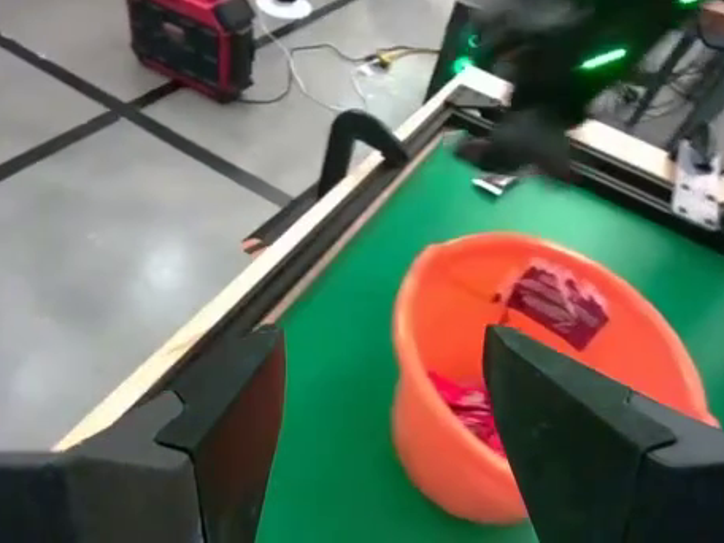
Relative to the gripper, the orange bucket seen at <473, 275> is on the right.
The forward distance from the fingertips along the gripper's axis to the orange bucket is 21.9 centimetres.
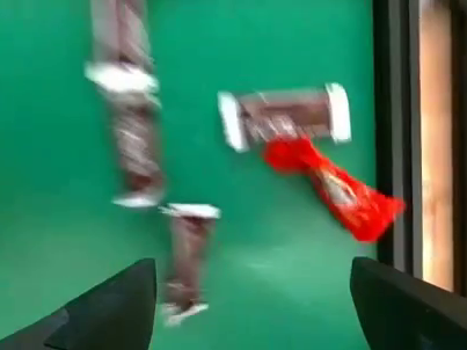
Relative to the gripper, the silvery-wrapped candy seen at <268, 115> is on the right.
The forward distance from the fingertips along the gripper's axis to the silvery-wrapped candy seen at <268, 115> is 14.9 centimetres.
